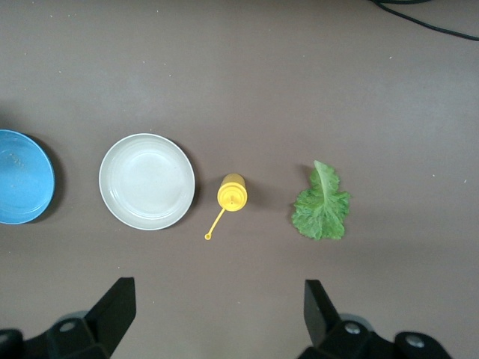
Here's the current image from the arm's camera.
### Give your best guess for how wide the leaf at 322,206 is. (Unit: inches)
4.1 in

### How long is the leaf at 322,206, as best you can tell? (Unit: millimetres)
153 mm

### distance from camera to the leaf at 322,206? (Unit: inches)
22.8 in

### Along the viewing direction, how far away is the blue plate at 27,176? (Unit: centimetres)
61.0 cm

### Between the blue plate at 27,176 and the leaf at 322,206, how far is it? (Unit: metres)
0.620 m

